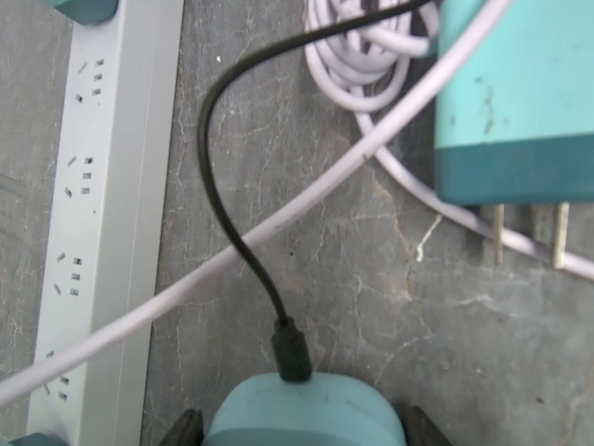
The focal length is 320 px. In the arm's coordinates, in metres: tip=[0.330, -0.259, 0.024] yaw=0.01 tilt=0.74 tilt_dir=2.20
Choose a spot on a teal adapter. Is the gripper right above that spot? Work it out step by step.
Teal adapter: pixel (559, 108)
Spot straight below the gripper: (301, 415)
Gap right in the picture ≈ 0.065 m
Gap up in the picture ≈ 0.069 m
Picture right, in the arm's axes = (cos(yaw), sin(yaw)) = (cos(0.01), sin(0.01)) = (1.000, 0.010)
Picture up, in the arm's axes = (-sin(yaw), cos(yaw)) = (-0.010, 1.000)
Move = gap right × picture right + gap up × picture up = 0.065 × (1.000, 0.010) + 0.069 × (-0.010, 1.000) = (0.064, 0.070) m
Target = tip + move = (0.330, -0.259) + (0.064, 0.070) = (0.394, -0.189) m
Length of the move = √(0.064² + 0.070²) = 0.095 m
Lined up (within 0.02 m)? 0.095 ≥ 0.02, so no
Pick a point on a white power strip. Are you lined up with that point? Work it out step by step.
White power strip: pixel (123, 63)
Spot straight below the gripper: (301, 415)
Gap right in the picture ≈ -0.082 m
Gap up in the picture ≈ 0.126 m
Picture right, in the arm's axes = (cos(yaw), sin(yaw)) = (cos(0.01), sin(0.01)) = (1.000, 0.010)
Picture up, in the arm's axes = (-sin(yaw), cos(yaw)) = (-0.010, 1.000)
Move = gap right × picture right + gap up × picture up = -0.082 × (1.000, 0.010) + 0.126 × (-0.010, 1.000) = (-0.083, 0.125) m
Target = tip + move = (0.330, -0.259) + (-0.083, 0.125) = (0.247, -0.134) m
Length of the move = √((-0.083)² + 0.125²) = 0.150 m
Lined up (within 0.02 m)? 0.150 ≥ 0.02, so no
